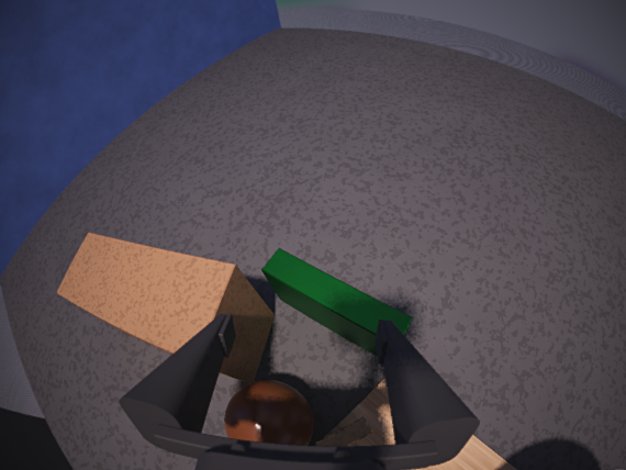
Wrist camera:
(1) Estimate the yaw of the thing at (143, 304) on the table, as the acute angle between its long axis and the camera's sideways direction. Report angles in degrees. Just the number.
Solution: 15
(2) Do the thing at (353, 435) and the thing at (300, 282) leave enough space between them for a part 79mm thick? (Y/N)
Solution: N
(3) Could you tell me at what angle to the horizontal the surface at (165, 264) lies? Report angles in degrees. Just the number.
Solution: 0
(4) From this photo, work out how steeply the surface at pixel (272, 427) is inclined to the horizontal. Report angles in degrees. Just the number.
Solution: 22
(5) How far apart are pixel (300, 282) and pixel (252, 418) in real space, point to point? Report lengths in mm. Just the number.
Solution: 88
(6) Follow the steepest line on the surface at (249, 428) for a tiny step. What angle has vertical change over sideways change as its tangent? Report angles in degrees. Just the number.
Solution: 10
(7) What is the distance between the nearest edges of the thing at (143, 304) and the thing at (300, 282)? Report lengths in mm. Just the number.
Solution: 13
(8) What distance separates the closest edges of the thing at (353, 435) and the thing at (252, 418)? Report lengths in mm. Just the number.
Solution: 7
